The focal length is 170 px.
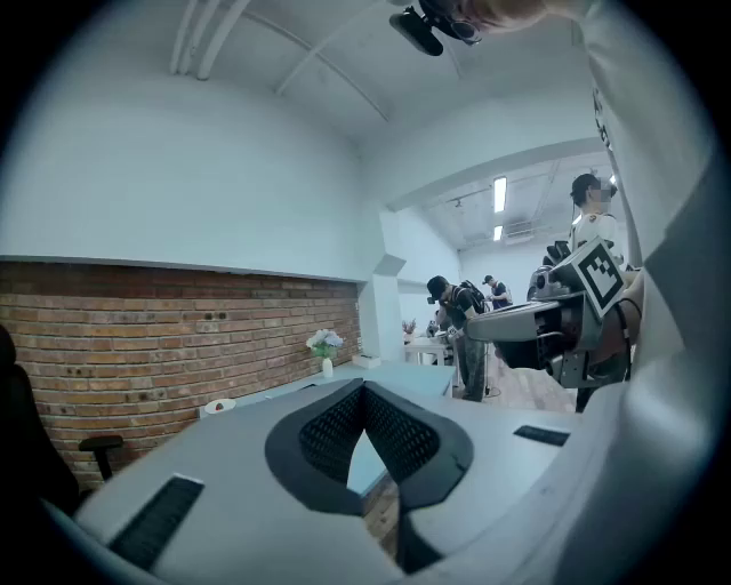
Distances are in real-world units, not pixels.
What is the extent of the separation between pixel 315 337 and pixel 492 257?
5.86 metres

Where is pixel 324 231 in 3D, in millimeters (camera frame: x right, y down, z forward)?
(-306, -435, 1185)

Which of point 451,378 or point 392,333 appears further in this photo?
point 392,333

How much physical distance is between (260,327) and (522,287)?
623.4 cm

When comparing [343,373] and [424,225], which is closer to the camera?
[343,373]

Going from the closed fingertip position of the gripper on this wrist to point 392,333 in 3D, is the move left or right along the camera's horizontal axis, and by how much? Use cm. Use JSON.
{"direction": "right", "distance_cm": 22.3}

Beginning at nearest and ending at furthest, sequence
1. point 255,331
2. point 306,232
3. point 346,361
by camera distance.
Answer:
1. point 255,331
2. point 306,232
3. point 346,361

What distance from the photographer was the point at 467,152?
3.435 ft

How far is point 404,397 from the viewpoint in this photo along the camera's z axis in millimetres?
80

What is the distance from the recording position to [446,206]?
3268mm

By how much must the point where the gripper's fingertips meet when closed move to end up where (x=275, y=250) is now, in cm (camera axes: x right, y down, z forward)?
(-51.4, -27.9, 76.4)

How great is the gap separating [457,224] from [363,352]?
4202 millimetres

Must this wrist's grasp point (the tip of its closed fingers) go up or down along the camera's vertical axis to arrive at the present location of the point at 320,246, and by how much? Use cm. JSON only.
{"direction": "up", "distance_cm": 36.4}

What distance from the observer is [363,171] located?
167.3 centimetres

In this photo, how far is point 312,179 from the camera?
44.98 inches

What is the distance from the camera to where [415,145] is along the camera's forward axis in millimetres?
1321

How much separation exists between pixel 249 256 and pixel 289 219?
0.36 meters

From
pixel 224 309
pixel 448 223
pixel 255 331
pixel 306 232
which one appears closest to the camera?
pixel 224 309

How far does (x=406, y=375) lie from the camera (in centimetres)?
96.0

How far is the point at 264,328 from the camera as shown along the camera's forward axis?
0.89m

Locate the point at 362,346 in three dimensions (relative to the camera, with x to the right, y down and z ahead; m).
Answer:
(-0.043, 0.495, 1.498)

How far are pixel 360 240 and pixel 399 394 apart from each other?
1.51m

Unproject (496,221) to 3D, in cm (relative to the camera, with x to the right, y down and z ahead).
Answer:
(351.1, -192.6, 386.4)

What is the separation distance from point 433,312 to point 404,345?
5.949ft

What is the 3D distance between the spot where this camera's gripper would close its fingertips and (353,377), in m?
1.02

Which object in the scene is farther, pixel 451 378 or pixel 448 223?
pixel 448 223

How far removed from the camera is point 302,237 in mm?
1026
